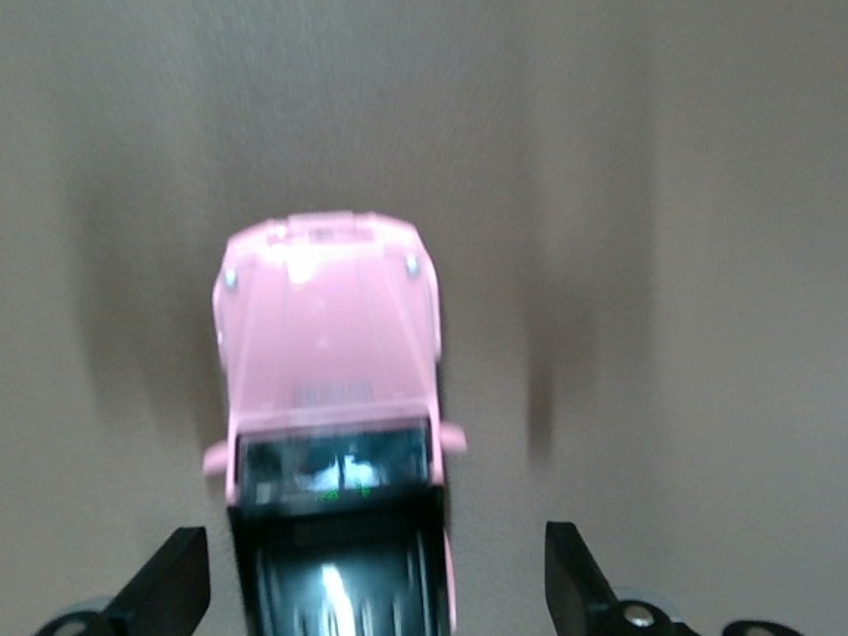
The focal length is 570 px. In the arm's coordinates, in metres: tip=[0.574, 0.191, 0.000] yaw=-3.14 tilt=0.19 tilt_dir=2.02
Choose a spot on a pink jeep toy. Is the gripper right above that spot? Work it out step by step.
Pink jeep toy: at (331, 457)
Going straight down, the gripper lands at: (380, 535)
Offset right in the picture ≈ -0.011 m
Offset up in the picture ≈ 0.037 m
Picture right, in the arm's axes = (cos(yaw), sin(yaw)) = (cos(-3.14), sin(-3.14)) = (-1.000, -0.002)
Picture up, in the arm's axes = (-sin(yaw), cos(yaw)) = (0.002, -1.000)
Move = offset right * picture right + offset up * picture up = -0.011 * (-1.000, -0.002) + 0.037 * (0.002, -1.000) = (0.011, -0.037) m
Goal = tip + move = (0.574, 0.191) + (0.011, -0.037) = (0.585, 0.154) m
Distance to move = sqrt(0.011^2 + (-0.037)^2) = 0.039 m
Lined up (within 0.02 m)? 0.039 >= 0.02, so no
